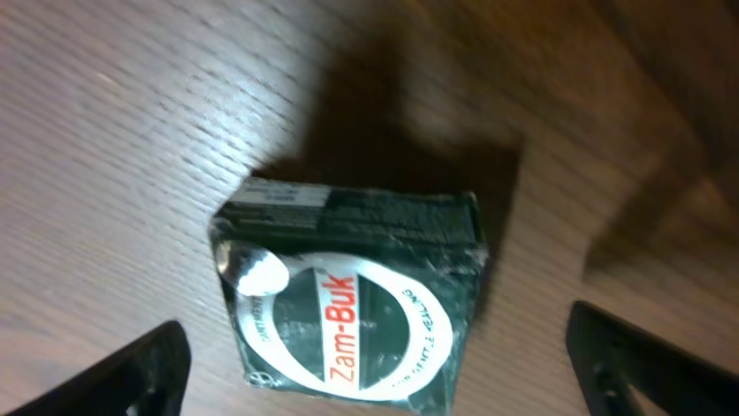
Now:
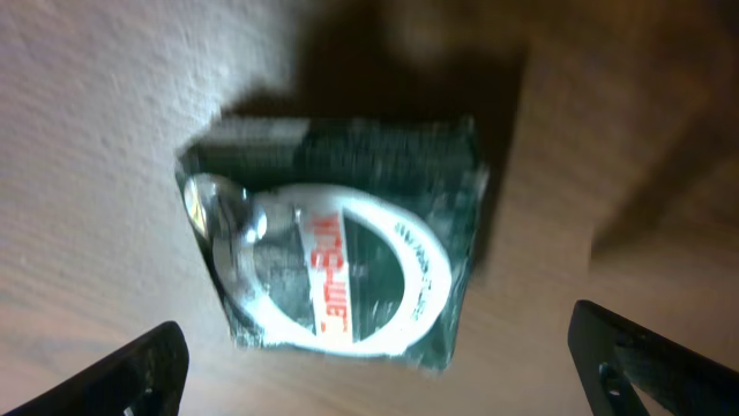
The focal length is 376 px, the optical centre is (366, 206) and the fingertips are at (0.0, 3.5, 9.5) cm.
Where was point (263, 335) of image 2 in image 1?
[275, 378]
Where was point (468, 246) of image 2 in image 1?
[468, 310]
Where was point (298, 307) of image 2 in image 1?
[310, 355]
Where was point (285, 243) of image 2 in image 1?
[303, 299]
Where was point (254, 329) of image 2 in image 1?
[267, 373]
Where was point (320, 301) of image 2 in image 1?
[330, 350]
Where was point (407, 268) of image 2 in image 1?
[412, 327]
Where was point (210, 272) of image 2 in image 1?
[231, 319]
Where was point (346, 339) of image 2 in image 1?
[353, 386]
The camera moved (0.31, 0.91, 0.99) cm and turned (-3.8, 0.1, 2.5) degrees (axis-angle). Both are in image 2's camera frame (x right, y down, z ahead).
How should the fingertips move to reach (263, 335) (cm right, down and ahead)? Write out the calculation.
Match in image 1: (275, 378)
Lens distortion: small
Without the rotation = (275, 378) rotated by (3.8, -0.1, -2.5) degrees = (284, 352)
Shift in x = 284 - 263 = 21 px
Pixels from centre = 284 - 366 = -82 px
Depth = (focal length × move right - pixels from centre × move ahead) / shift = (376 × 0.31 - (-82) × 0.99) / 21 = (116.56 - (-81.18)) / 21 = 197.74 / 21 = 9.4 cm
Right of the camera = (x - centre x) × depth / focal length = (263 - 366) × 9.4 / 376 = -2.6 cm
Down from the camera = (y - centre y) × depth / focal length = (335 - 206) × 9.4 / 376 = 3.2 cm
From the fingertips = (right, down, depth) - fingertips = (-2.6, 3.2, 9.4) - (0.0, 3.5, 9.5) = (-2.6, -0.3, -0.1) cm
Between the fingers? maybe
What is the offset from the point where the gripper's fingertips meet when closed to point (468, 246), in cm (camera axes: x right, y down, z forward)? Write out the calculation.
Match in image 1: (468, 310)
Lens distortion: small
Without the rotation = (468, 310) rotated by (3.8, -0.1, -2.5) degrees = (470, 279)
Shift in y = 279 - 246 = 33 px
Pixels from centre = 279 - 206 = 73 px
Depth = (focal length × move down - pixels from centre × move ahead) / shift = (376 × 0.91 - 73 × 0.99) / 33 = (342.16 - 72.27) / 33 = 269.89 / 33 = 8.2 cm
Right of the camera = (x - centre x) × depth / focal length = (468 - 366) × 8.2 / 376 = 2.2 cm
Down from the camera = (y - centre y) × depth / focal length = (246 - 206) × 8.2 / 376 = 0.9 cm
From the fingertips = (right, down, depth) - fingertips = (2.2, 0.9, 8.2) - (0.0, 3.5, 9.5) = (2.2, -2.6, -1.3) cm
Between the fingers? no
